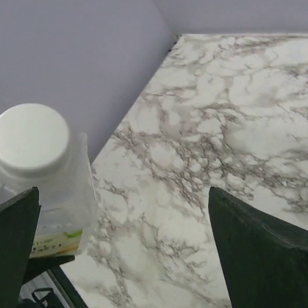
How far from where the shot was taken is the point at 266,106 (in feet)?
1.91

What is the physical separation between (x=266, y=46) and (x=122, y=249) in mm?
544

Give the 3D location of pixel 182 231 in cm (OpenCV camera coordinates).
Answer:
(5.3, 14.5, 54.6)

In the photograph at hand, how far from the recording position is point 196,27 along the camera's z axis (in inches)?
31.75

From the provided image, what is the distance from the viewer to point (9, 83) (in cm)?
61.5

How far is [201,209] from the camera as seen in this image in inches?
21.50

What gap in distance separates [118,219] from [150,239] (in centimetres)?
10.2

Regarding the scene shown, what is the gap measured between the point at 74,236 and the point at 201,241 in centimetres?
34.8

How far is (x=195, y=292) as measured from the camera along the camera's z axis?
1.573ft

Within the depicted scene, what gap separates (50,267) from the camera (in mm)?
246

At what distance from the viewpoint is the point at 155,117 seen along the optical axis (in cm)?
73.8

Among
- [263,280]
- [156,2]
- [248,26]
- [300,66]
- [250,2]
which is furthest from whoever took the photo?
[156,2]

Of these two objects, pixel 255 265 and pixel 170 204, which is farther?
pixel 170 204

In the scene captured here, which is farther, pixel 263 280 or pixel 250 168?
pixel 250 168

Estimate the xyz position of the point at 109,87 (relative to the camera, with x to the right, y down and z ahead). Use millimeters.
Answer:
(-123, -185, 792)

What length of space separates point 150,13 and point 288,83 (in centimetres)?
44.1

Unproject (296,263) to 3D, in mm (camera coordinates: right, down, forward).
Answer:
(33, 25, 68)

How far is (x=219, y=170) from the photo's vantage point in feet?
1.86

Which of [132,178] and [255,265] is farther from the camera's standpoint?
[132,178]

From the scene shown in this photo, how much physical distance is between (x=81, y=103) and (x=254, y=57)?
434 millimetres

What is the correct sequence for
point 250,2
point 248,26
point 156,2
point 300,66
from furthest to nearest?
point 156,2, point 248,26, point 250,2, point 300,66

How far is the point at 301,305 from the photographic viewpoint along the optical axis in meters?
0.07

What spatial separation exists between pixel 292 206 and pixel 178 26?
1.987 feet
